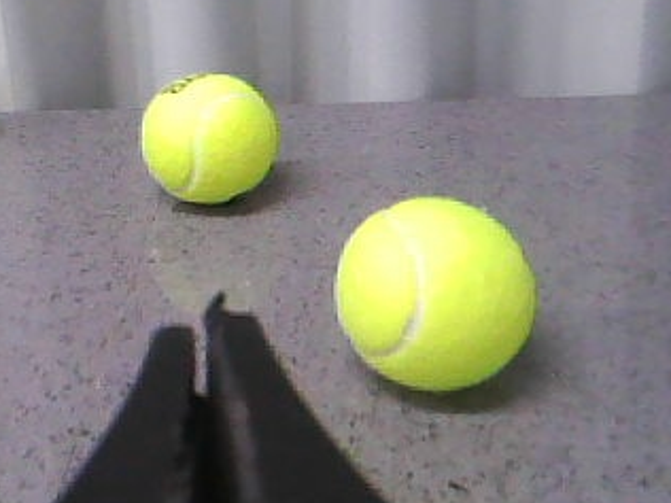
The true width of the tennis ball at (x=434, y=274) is 7 cm.
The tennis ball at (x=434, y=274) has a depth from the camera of 34 cm.
